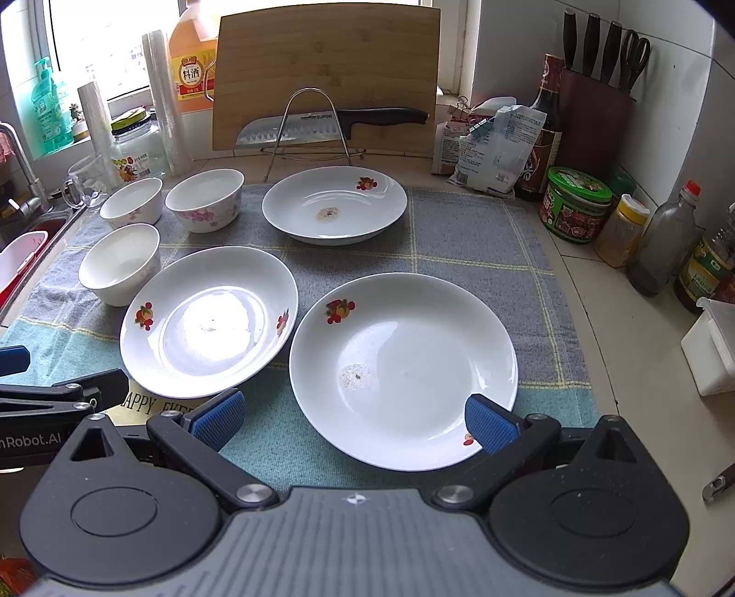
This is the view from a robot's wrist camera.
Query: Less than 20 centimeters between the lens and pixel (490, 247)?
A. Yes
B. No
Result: B
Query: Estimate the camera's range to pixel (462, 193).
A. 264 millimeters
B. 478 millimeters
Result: B
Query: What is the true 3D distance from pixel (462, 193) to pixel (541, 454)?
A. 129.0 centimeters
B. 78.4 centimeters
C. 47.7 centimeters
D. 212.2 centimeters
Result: C
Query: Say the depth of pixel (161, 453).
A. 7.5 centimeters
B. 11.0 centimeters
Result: A
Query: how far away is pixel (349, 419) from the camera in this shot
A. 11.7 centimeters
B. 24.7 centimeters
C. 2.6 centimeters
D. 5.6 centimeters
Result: B
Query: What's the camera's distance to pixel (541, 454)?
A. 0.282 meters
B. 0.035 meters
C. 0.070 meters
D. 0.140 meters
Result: C
